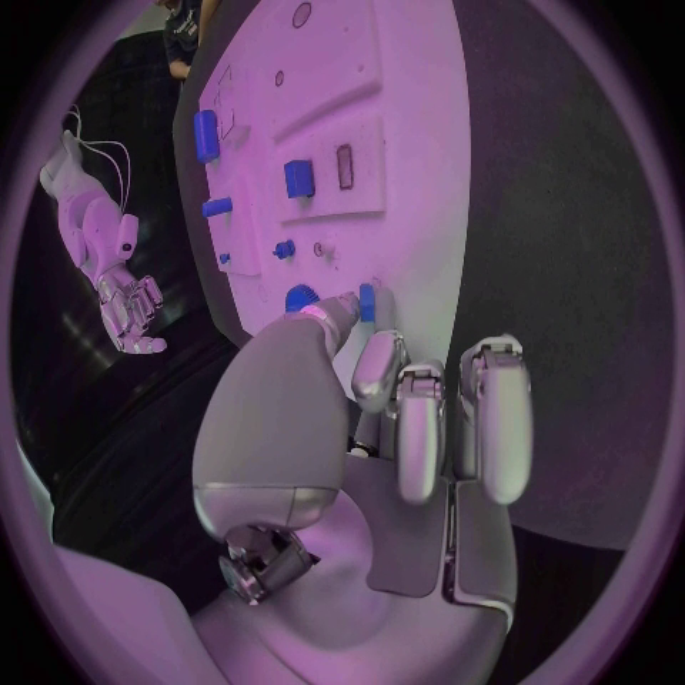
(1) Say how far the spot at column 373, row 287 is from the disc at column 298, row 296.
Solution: 90 millimetres.
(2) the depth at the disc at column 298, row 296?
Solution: 203 millimetres.
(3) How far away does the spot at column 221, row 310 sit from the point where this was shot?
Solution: 449 millimetres.
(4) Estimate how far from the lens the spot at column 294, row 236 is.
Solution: 187 millimetres.
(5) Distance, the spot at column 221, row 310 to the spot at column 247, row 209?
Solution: 322 millimetres.
